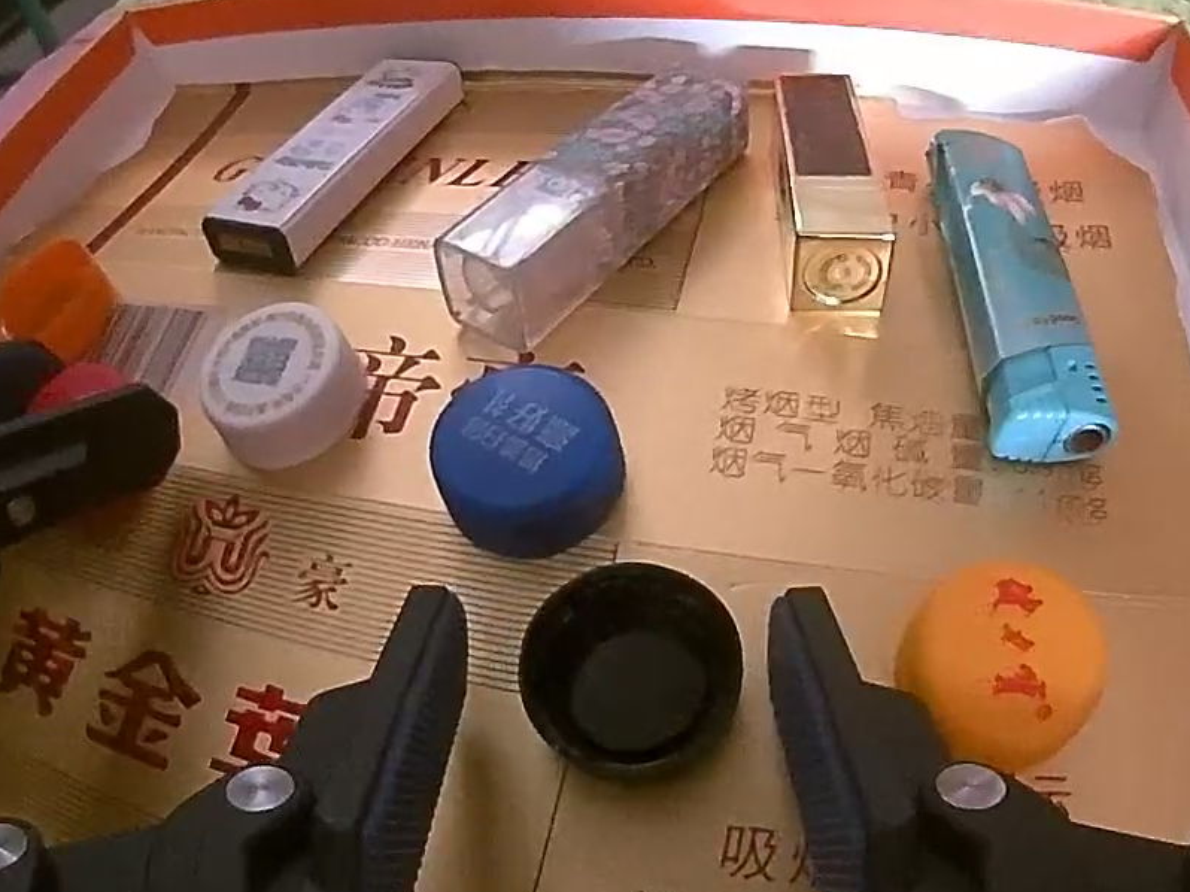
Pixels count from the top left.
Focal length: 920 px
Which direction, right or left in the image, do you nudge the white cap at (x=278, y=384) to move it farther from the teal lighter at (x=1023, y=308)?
left
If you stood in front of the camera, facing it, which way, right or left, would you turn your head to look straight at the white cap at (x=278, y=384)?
right
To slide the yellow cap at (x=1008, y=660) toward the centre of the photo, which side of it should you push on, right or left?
right
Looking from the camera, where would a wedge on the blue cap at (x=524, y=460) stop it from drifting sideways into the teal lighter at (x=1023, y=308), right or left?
right
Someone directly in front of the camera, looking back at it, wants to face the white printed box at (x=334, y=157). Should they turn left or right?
right
